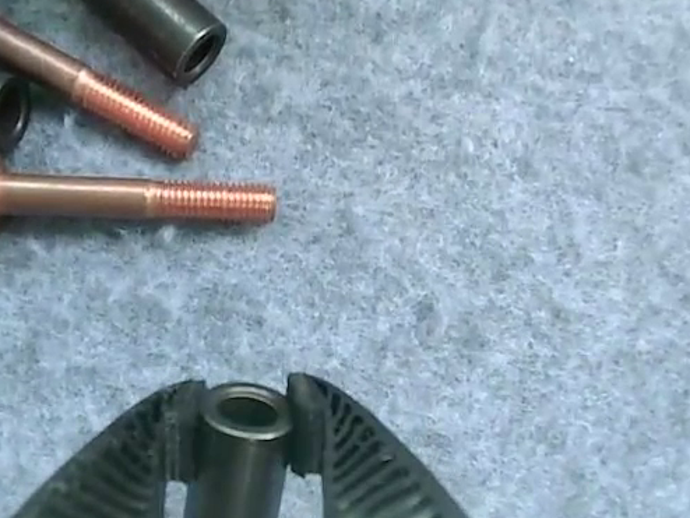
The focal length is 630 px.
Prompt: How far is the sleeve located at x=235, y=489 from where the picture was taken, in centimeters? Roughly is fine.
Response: about 11 cm

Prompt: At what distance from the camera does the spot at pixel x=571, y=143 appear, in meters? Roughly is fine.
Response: about 0.16 m

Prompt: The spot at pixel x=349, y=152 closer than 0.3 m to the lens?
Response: yes

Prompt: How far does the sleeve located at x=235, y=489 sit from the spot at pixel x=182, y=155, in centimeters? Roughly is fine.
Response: about 8 cm

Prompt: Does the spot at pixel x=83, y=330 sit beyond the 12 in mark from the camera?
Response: no

